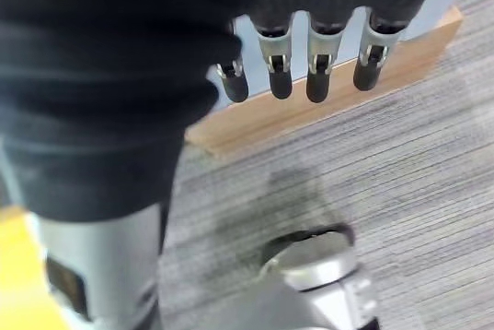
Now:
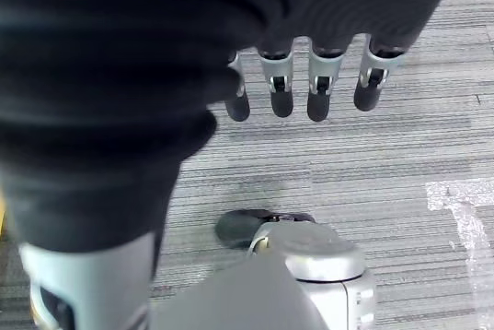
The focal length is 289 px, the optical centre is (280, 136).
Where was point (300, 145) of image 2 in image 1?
[377, 238]
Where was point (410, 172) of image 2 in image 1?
out of view
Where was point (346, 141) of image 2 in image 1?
[424, 219]
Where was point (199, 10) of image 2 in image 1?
on the gripper
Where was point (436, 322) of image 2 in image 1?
out of view
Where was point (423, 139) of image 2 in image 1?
out of view
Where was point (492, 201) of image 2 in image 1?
out of view
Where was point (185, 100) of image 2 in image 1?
on the gripper
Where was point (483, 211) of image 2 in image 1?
out of view
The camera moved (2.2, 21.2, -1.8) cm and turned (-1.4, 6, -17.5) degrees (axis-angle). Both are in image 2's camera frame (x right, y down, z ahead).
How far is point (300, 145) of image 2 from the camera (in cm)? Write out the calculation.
Same point in image 1: (377, 238)
Lens distortion: small
Without the rotation = (377, 238) rotated by (1.4, -6, 17.5) degrees = (312, 247)
Parallax in y = 247 − 145 = 102 px
Pixels from centre = 247 − 136 = 111 px
Depth = (focal length × move down − pixels from centre × move ahead) / parallax = (289 × 21.2 − 111 × (-1.8)) / 102 = (6126.8 − (-199.8)) / 102 = 6326.6 / 102 = 62.0 cm
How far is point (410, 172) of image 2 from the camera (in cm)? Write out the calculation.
Same point in image 1: out of view, so can't triangulate
Estimated depth ≈ 62.6 cm
